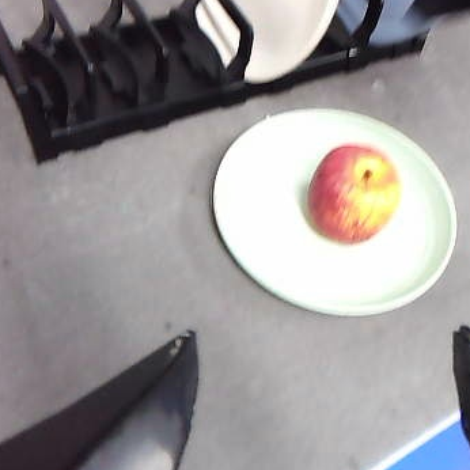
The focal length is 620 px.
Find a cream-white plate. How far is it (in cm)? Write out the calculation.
Location: (372, 277)
Edges: (215, 211), (454, 211)
Size in the image = 454 - 215 = 239 px
Physical size ≈ 20.2 cm
Distance from the camera = focal length · physical size / size in the image = 620 · 20.2 / 239 = 52.4 cm
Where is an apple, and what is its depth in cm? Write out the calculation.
Location: (353, 190)
Edges: (331, 238), (375, 149)
Size in the image = √((375 - 331)² + (238 - 149)²) = 99 px
Physical size ≈ 7.9 cm
Distance from the camera = focal length · physical size / size in the image = 620 · 7.9 / 99 = 49.5 cm
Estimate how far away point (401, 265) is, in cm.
50.0
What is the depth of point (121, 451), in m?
0.093
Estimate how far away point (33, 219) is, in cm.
46.7
